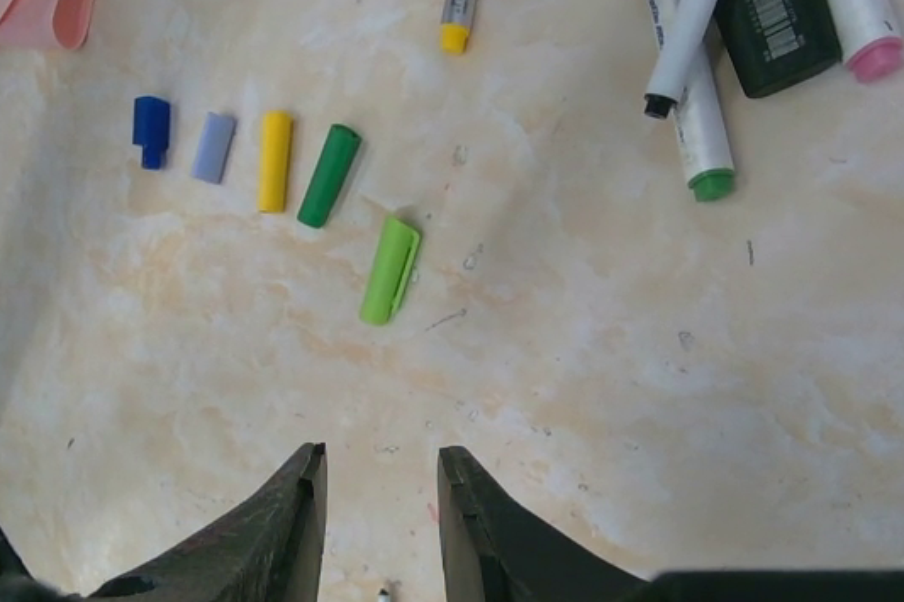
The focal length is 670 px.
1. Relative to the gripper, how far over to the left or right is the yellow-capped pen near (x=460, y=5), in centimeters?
Right by 2.5cm
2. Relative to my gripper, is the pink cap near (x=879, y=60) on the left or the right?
Right
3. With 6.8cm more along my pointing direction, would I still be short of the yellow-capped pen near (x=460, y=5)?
Yes
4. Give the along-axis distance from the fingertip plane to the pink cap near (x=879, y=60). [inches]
Approximately 3.6in
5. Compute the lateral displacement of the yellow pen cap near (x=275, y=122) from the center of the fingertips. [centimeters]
Left by 4.9cm
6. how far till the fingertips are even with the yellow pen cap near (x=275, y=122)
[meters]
Approximately 0.178m
